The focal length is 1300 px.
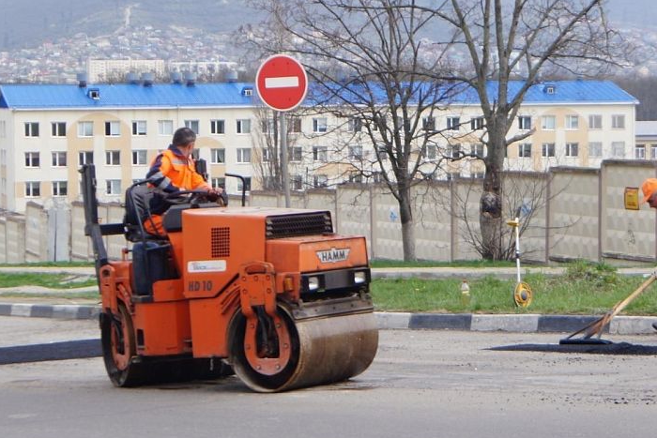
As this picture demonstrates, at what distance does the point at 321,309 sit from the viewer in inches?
371

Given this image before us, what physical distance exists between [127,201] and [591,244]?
16.8 meters

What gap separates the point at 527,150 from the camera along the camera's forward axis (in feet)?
174

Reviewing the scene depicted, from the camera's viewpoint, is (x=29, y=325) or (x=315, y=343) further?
(x=29, y=325)

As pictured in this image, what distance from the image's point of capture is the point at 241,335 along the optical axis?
31.7 feet

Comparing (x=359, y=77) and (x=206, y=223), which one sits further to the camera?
(x=359, y=77)

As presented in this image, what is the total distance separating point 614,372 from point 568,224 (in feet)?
53.9

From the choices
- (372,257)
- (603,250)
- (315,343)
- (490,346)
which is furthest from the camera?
(372,257)

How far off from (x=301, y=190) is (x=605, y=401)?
107 feet

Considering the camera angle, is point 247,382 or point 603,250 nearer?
point 247,382

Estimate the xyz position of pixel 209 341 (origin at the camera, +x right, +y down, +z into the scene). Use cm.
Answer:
(-89, 92, 976)

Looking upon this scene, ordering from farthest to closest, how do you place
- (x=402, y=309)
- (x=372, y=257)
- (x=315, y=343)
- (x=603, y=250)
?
(x=372, y=257) > (x=603, y=250) > (x=402, y=309) > (x=315, y=343)

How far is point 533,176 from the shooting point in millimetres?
27346

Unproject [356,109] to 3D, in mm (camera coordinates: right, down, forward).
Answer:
(603, -2378, 28173)

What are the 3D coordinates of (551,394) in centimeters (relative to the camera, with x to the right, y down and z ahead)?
(155, 122, 893)

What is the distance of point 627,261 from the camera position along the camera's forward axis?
2432cm

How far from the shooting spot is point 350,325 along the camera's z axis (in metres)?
9.55

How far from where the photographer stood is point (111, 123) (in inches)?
3173

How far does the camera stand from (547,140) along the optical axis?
69062 millimetres

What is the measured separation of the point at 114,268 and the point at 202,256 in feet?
3.66

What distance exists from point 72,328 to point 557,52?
13.4 metres

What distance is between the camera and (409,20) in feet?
94.4

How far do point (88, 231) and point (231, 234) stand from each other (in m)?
1.62
